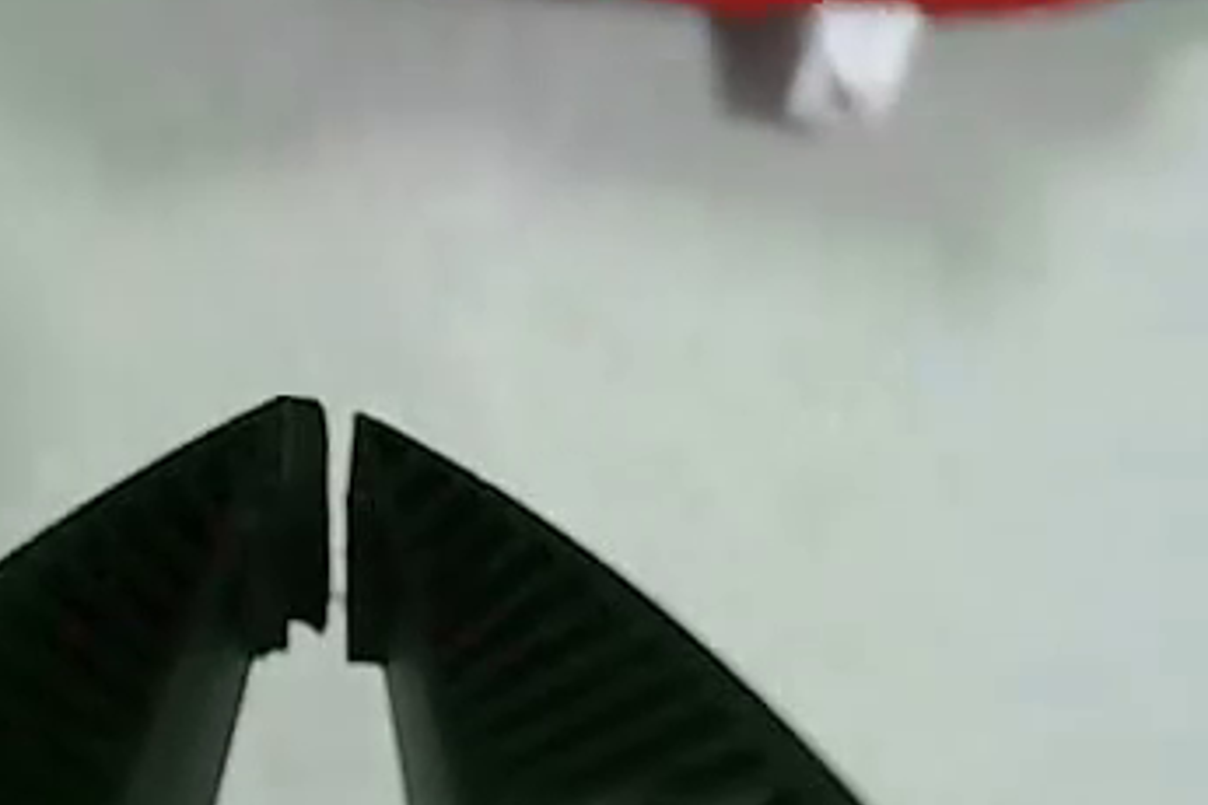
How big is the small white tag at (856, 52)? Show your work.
Physical size ≈ 1.6 cm
Edge pixels: (841, 122), (867, 3)
Size in pixels = √((867 − 841)² + (122 − 3)²) = 122 px
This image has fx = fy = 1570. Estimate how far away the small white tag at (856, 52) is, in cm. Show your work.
Depth = focal length × physical size ÷ size in pixels = 1570 × 1.6 ÷ 122 = 20.6 cm
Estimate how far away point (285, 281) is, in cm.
19.1
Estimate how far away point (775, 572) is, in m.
0.198
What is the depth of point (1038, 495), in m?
0.208
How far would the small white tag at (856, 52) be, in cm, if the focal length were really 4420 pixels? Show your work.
Depth = focal length × physical size ÷ size in pixels = 4420 × 1.6 ÷ 122 = 58.0 cm
